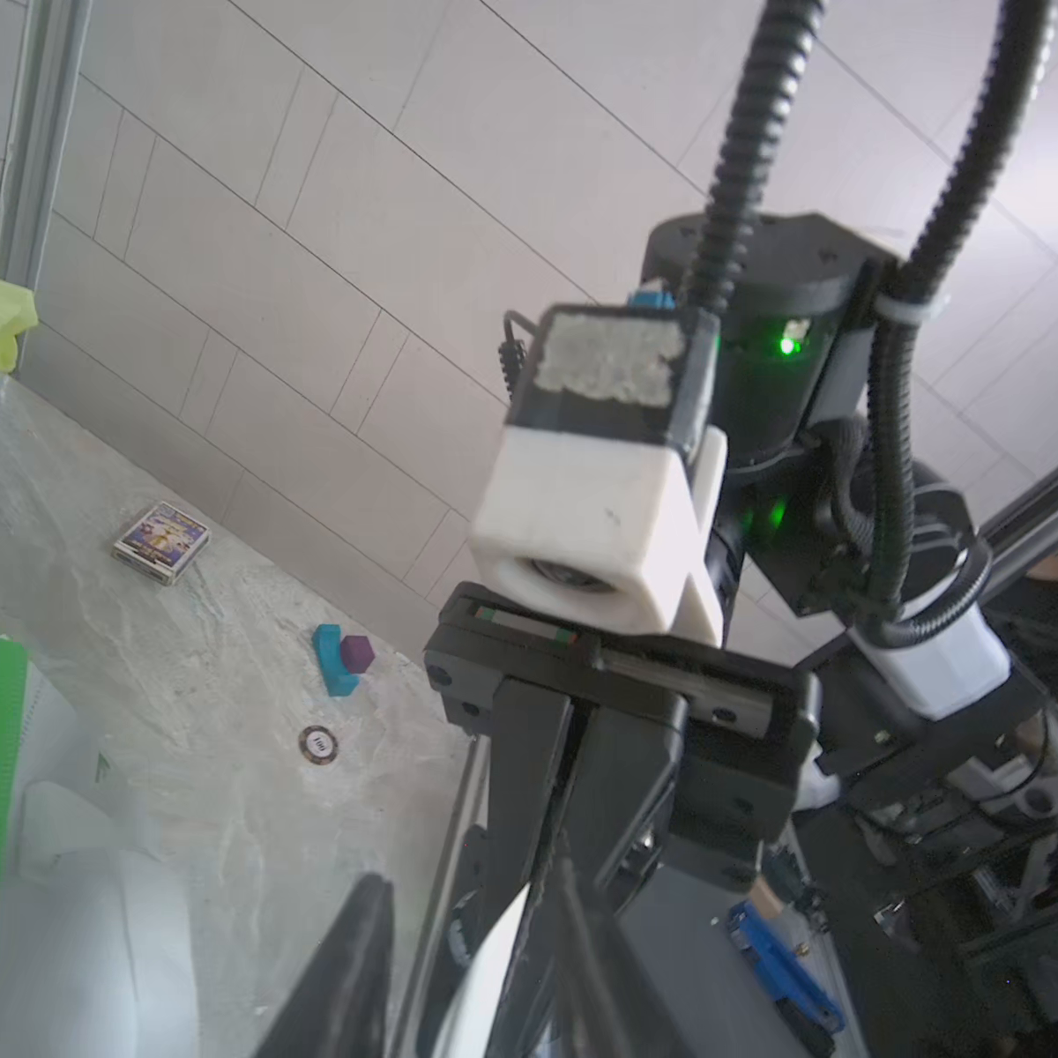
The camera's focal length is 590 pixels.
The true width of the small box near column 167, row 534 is 0.069 meters.
